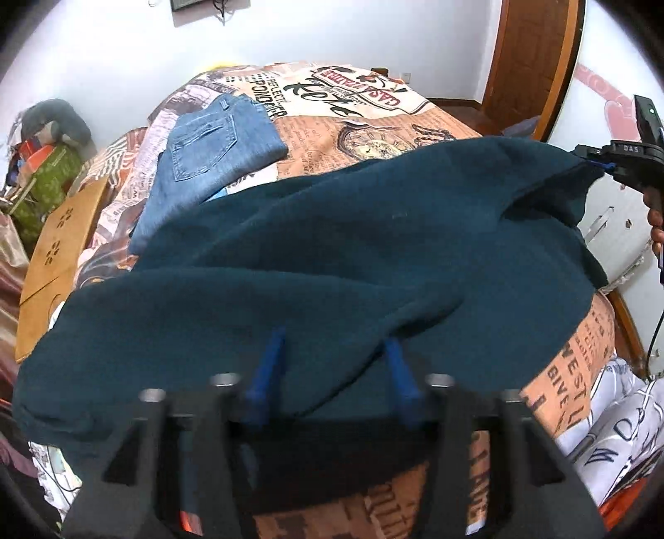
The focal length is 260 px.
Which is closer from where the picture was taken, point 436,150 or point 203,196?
point 436,150

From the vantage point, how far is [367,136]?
337 mm

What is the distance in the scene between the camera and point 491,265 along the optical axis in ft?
0.499

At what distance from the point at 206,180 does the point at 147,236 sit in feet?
0.344

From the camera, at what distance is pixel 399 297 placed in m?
0.139

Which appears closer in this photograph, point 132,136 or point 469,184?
point 469,184

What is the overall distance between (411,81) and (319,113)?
1.653m

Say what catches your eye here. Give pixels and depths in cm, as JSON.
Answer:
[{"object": "bed", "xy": [374, 137], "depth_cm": 33.8}]

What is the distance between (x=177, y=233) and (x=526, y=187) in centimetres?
31.6

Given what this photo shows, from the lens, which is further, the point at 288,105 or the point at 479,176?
the point at 288,105

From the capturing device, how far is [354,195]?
163 millimetres

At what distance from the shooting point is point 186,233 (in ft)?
0.644

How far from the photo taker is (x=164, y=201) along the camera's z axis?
27.2 centimetres

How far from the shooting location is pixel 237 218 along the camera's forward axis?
19.4cm

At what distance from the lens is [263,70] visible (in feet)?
1.786

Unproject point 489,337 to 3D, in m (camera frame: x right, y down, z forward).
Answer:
(0.092, 0.041, 0.124)

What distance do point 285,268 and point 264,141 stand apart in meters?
0.198

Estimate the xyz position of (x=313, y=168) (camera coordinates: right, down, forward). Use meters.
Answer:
(-0.020, -0.109, 0.266)
